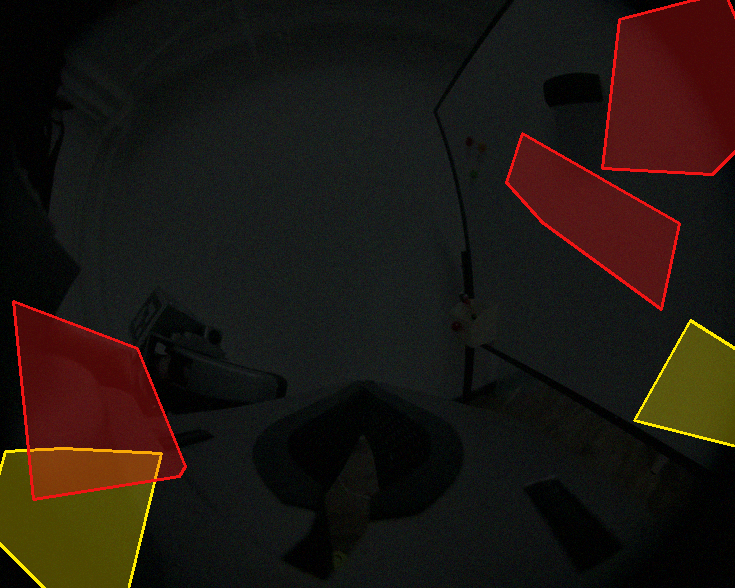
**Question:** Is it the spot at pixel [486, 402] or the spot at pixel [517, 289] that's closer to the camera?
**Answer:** The spot at pixel [517, 289].

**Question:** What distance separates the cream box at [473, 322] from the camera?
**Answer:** 40.0 cm.

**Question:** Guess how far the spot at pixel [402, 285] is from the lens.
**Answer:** 89.8 cm.

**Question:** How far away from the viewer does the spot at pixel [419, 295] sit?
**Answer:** 91.9 cm.

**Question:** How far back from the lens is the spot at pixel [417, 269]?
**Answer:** 90.5 cm.

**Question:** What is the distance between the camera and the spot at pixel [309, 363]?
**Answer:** 85.5 cm.

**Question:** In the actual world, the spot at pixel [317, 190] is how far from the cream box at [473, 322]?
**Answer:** 88.9 cm.

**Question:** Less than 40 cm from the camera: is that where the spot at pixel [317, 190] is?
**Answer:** No.

